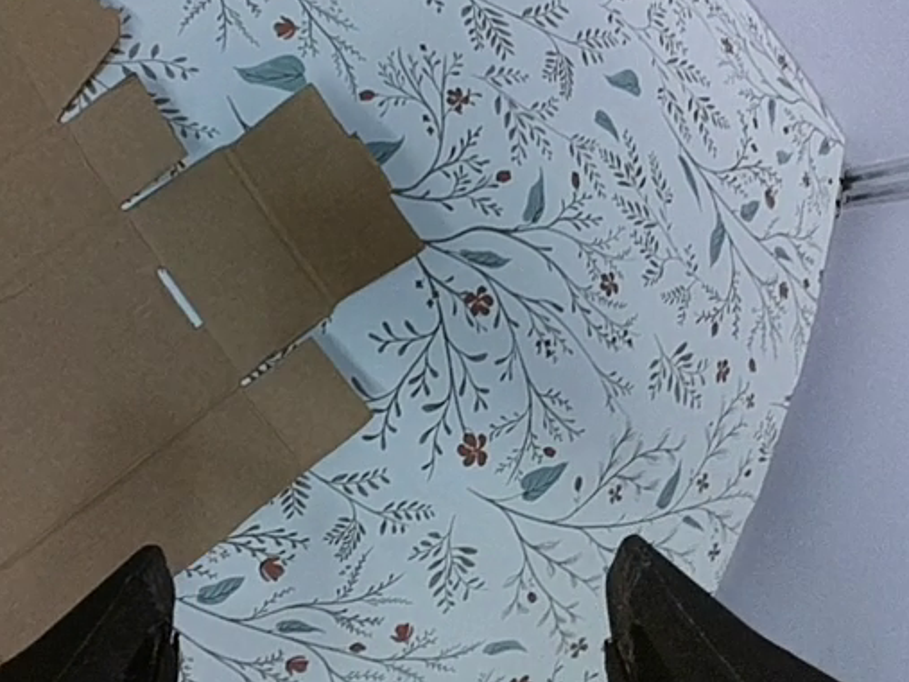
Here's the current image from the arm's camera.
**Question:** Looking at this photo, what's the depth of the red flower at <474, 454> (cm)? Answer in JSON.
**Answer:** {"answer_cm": 29.9}

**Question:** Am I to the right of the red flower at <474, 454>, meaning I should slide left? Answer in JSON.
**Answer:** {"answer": false}

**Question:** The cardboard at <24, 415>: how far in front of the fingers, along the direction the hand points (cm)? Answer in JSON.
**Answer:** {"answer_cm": 11.3}

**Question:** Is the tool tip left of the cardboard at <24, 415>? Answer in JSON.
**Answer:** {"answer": false}

